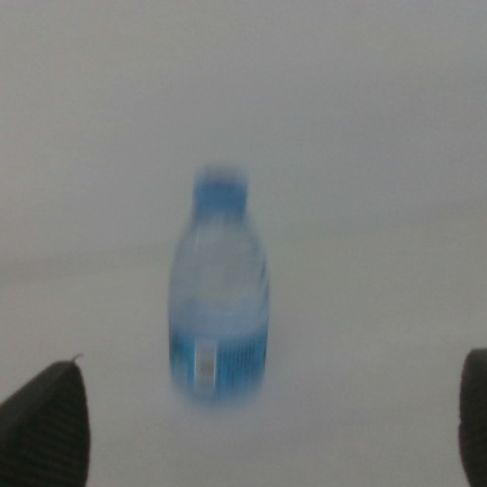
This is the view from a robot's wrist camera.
After a 50 cm push forward along its pointing axis, is the end effector still shy of the bottle?
Answer:
No.
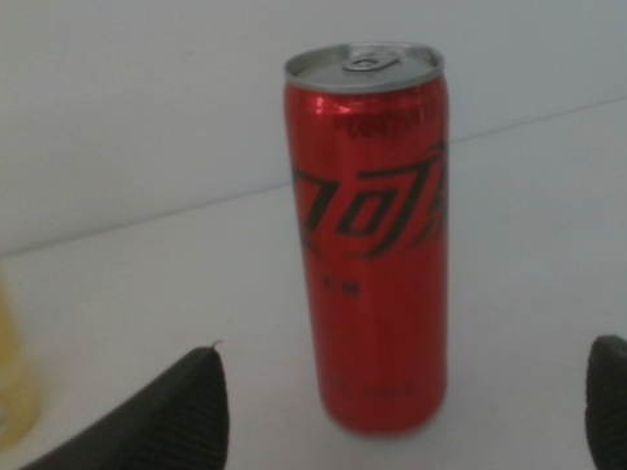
After a 15 cm push forward along its pointing axis, is the end effector still shy of the slim red soda can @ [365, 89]?
Answer:
No.
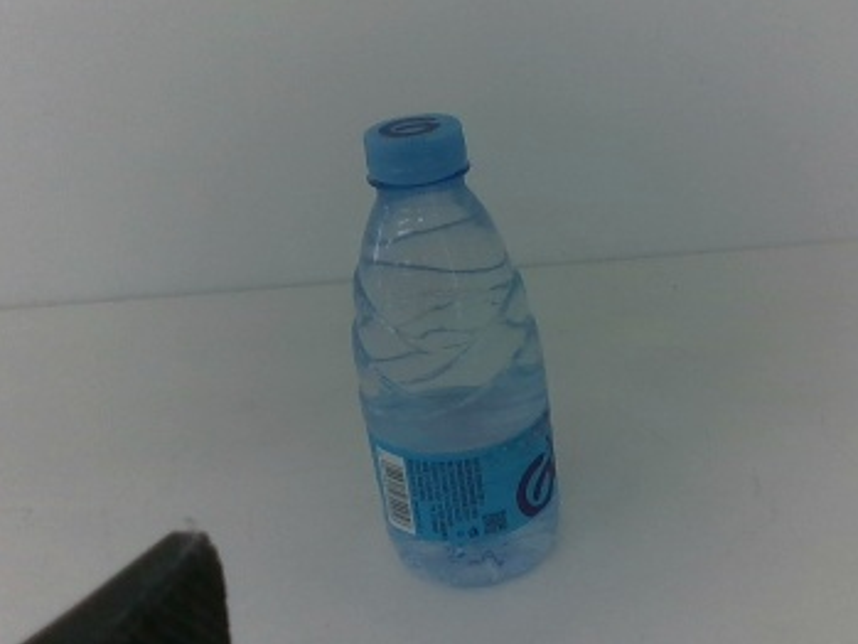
After a 50 cm push forward along its pointing axis, is the end effector still shy of the bottle?
Answer:
No.
